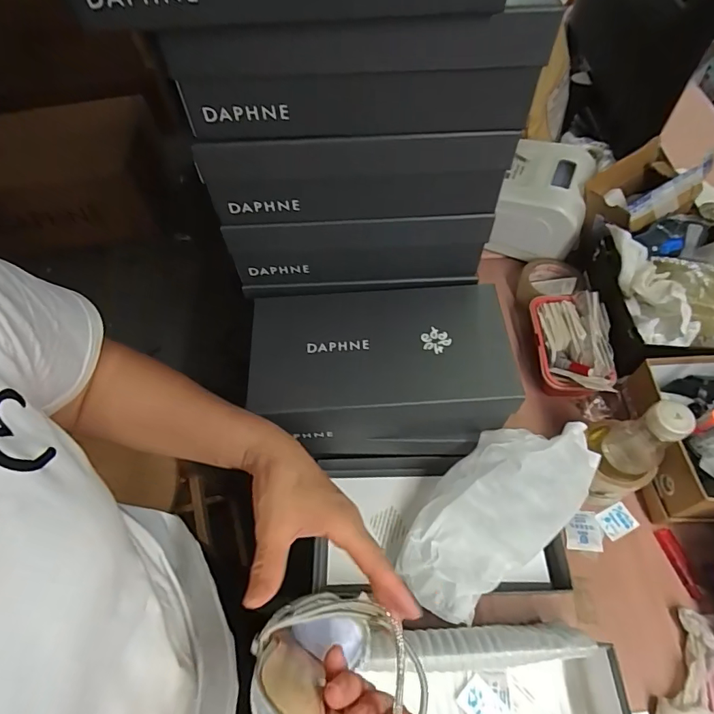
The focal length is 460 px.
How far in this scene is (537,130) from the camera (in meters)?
0.849

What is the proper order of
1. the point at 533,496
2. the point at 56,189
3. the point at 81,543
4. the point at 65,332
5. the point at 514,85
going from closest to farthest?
the point at 81,543 < the point at 65,332 < the point at 514,85 < the point at 533,496 < the point at 56,189

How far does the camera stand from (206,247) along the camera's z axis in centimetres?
179.2

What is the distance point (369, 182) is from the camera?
1.483 ft

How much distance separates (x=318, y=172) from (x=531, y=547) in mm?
477

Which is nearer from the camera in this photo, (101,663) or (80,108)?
(101,663)

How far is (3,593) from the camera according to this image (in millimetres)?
214

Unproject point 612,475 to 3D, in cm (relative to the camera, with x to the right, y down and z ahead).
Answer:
(30.7, 14.3, 55.3)

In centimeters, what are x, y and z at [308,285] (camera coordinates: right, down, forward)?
(-6.1, -9.1, 58.0)

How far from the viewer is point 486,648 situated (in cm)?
45.2

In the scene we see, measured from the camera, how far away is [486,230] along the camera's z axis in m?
0.523

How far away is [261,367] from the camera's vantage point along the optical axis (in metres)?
0.515

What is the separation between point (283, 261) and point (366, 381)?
174 mm

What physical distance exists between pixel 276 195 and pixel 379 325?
182 mm

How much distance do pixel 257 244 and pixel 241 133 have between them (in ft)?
0.431

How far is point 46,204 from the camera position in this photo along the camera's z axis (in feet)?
5.181

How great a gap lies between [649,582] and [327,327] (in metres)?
0.496

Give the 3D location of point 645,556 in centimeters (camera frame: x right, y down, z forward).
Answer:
(36.1, 25.0, 57.5)

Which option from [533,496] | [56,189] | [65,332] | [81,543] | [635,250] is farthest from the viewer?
[56,189]

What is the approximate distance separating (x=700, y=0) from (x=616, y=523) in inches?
29.36

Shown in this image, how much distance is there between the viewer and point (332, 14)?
31.6 cm

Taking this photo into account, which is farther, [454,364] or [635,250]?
[635,250]

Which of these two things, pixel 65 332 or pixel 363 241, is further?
pixel 363 241
